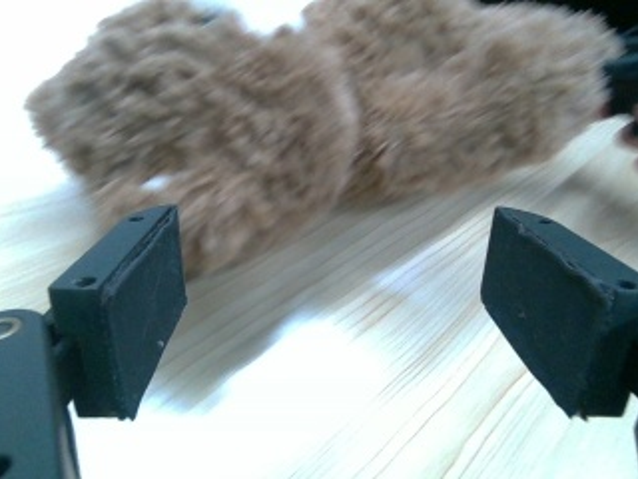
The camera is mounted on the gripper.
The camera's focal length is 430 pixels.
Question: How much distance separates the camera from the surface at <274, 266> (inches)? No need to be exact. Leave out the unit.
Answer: 9

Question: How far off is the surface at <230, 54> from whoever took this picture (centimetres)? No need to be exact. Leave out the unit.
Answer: 17

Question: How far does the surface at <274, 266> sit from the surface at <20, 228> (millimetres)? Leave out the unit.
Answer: 128

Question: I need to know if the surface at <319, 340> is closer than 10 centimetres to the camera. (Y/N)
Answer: N

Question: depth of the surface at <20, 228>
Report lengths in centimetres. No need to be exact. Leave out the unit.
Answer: 21

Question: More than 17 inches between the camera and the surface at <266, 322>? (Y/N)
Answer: N

